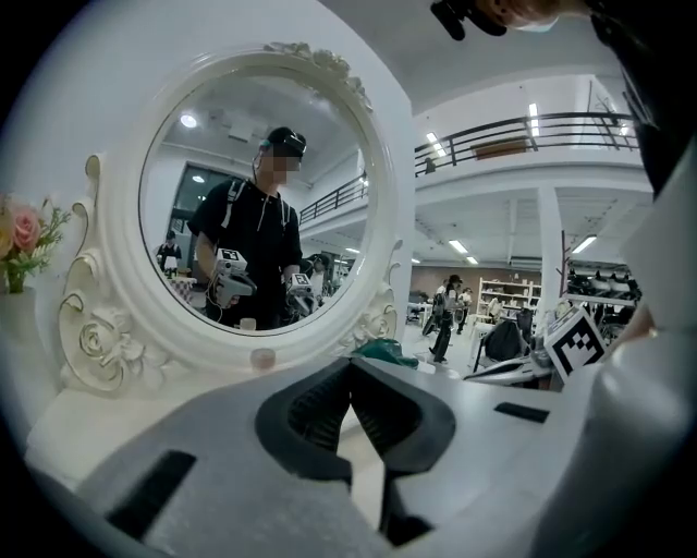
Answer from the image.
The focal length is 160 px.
Input: The spot at pixel column 405, row 185: less than 0.3 meters from camera? Reply YES or NO.
Output: NO
Input: So how far away from us is the spot at pixel column 297, row 339 in this picture (m)? Round it.
Output: About 0.26 meters
Input: How far do you reckon the spot at pixel column 383, row 215 is from the spot at pixel column 297, row 339 (m)? Round it.
Output: About 0.34 meters
Input: Work out whether the spot at pixel column 444, row 225 or the spot at pixel column 375, row 255 is the more distant one.
Output: The spot at pixel column 444, row 225
Input: The spot at pixel column 413, row 154 or the spot at pixel column 486, row 180, which one's closer?
Output: The spot at pixel column 413, row 154
